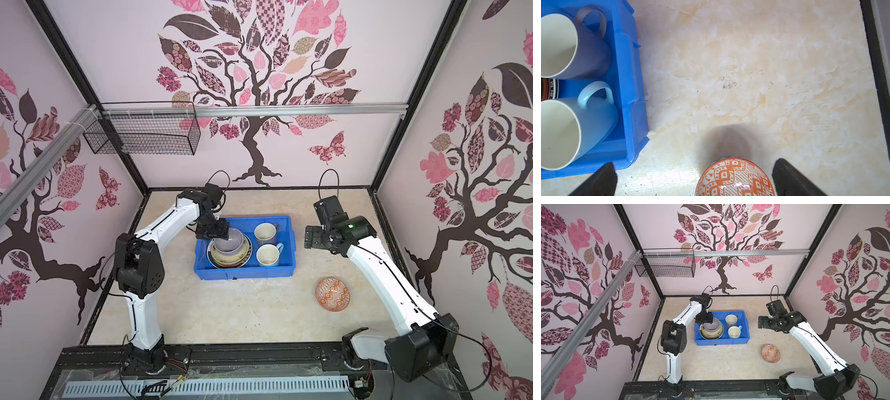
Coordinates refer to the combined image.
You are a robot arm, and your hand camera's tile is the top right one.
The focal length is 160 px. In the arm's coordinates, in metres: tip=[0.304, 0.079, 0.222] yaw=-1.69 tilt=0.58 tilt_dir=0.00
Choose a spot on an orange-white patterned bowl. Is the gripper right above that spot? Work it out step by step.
Orange-white patterned bowl: pixel (735, 191)
Going straight down, the gripper lands at: (701, 118)
Error right in the image ≈ 0.059 m
Error up in the image ≈ -0.117 m
Image right, in the arm's axes = (cos(yaw), sin(yaw)) = (cos(-1.69), sin(-1.69)) = (-0.119, -0.993)
Image up, in the arm's axes = (-sin(yaw), cos(yaw)) = (0.993, -0.119)
Move = error right × image right + error up × image up = 0.059 × (-0.119, -0.993) + (-0.117) × (0.993, -0.119) = (-0.123, -0.045) m
New position = tip + move = (0.304, 0.079) + (-0.123, -0.045) = (0.181, 0.034) m
Distance to move = √((-0.123)² + (-0.045)²) = 0.131 m
Lined up (within 0.02 m)? 0.131 ≥ 0.02, so no
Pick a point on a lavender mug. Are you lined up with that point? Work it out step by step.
Lavender mug: pixel (552, 46)
Going straight down, the gripper lands at: (701, 118)
Error right in the image ≈ -0.239 m
Error up in the image ≈ 0.113 m
Image right, in the arm's axes = (cos(yaw), sin(yaw)) = (cos(-1.69), sin(-1.69)) = (-0.119, -0.993)
Image up, in the arm's axes = (-sin(yaw), cos(yaw)) = (0.993, -0.119)
Move = error right × image right + error up × image up = -0.239 × (-0.119, -0.993) + 0.113 × (0.993, -0.119) = (0.141, 0.224) m
New position = tip + move = (0.304, 0.079) + (0.141, 0.224) = (0.445, 0.303) m
Distance to move = √(0.141² + 0.224²) = 0.265 m
Lined up (within 0.02 m)? 0.265 ≥ 0.02, so no
